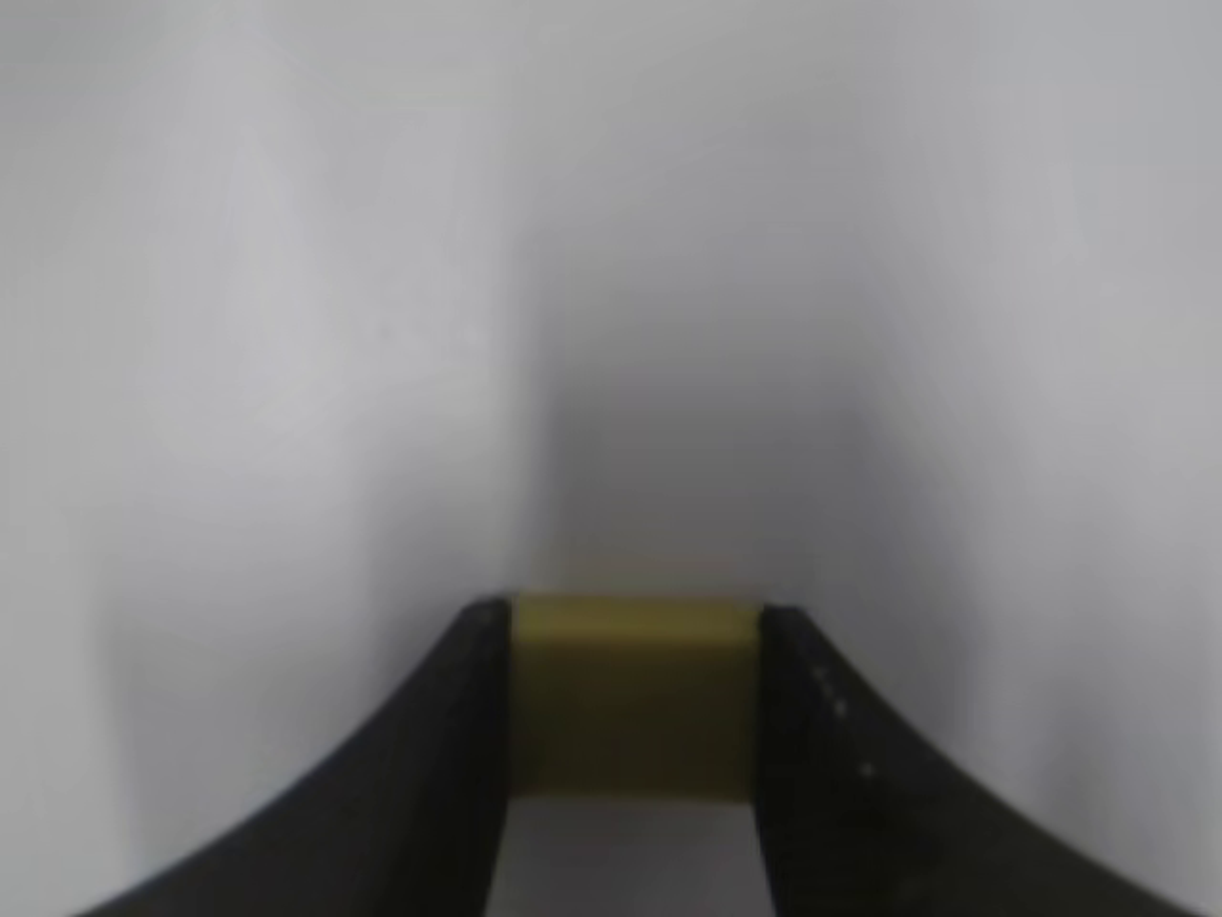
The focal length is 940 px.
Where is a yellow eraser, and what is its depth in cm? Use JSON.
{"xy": [634, 688], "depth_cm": 11.0}
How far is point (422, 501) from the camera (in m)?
0.12
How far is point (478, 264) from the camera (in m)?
0.12
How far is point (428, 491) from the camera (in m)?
0.12
